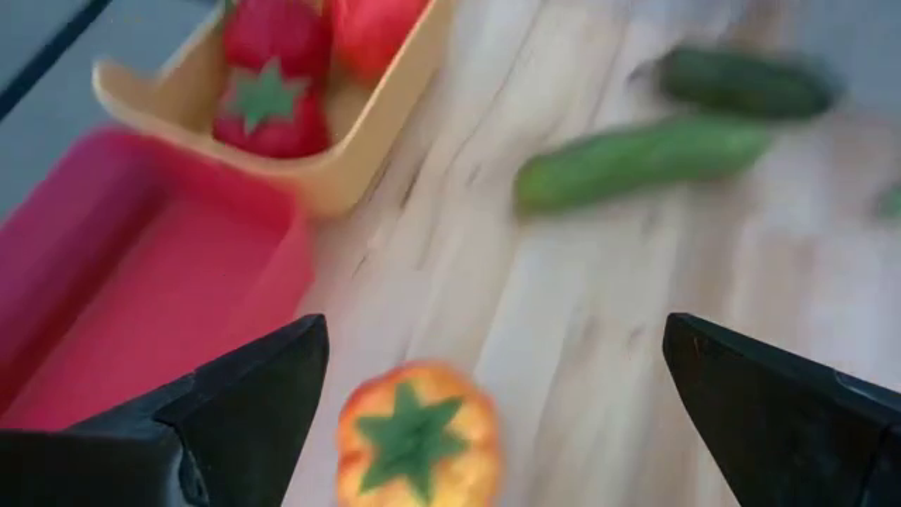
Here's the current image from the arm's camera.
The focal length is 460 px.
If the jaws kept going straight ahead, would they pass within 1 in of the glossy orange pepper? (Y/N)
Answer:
N
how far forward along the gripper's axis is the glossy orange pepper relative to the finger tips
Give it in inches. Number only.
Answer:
2.0
